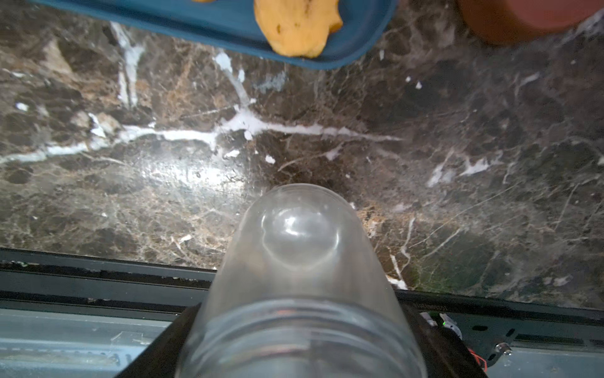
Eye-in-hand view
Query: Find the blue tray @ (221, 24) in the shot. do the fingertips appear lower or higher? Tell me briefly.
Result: In the shot, the fingertips appear lower than the blue tray @ (221, 24).
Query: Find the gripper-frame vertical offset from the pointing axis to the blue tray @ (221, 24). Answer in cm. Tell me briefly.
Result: Go 11.2 cm up.
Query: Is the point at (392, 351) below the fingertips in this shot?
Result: Yep.
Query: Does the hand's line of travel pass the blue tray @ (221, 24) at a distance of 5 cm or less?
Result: Nope.
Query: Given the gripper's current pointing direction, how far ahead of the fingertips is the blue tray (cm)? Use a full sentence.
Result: Along the tool axis, the blue tray sits beyond the tool tip by 7.0 cm.
